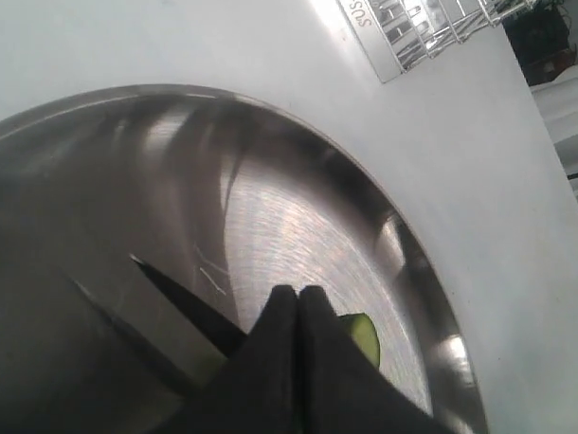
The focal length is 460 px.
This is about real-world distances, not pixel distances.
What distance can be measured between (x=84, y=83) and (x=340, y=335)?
0.357 feet

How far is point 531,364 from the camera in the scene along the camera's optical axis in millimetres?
344

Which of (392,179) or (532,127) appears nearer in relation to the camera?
(392,179)

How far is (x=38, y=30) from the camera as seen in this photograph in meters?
0.137

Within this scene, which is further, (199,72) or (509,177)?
(509,177)

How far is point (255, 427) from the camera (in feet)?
0.207

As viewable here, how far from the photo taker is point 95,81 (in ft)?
0.473

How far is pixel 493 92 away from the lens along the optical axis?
1.595ft

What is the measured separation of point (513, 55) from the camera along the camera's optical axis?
2.024 feet

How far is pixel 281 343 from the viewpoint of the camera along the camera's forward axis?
0.088m

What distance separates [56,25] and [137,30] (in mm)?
27

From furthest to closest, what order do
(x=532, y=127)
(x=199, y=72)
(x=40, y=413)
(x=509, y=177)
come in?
1. (x=532, y=127)
2. (x=509, y=177)
3. (x=199, y=72)
4. (x=40, y=413)

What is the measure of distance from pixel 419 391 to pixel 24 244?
0.173 metres

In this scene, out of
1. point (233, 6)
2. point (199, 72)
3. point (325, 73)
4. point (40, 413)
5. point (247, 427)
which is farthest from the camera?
point (325, 73)

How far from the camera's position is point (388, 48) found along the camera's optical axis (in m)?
0.276

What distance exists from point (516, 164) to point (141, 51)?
420mm

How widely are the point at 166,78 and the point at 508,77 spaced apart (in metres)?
0.516

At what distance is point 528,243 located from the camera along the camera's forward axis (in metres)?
0.422

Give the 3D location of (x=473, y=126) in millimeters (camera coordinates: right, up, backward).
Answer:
(160, 79, -404)

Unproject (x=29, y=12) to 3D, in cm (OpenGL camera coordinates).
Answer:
(-7.6, 6.0, -13.7)

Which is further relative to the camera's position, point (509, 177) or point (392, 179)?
point (509, 177)

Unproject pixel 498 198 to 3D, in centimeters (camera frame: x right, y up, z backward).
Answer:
(17.8, 1.6, -39.7)

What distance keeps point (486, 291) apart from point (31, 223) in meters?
0.289
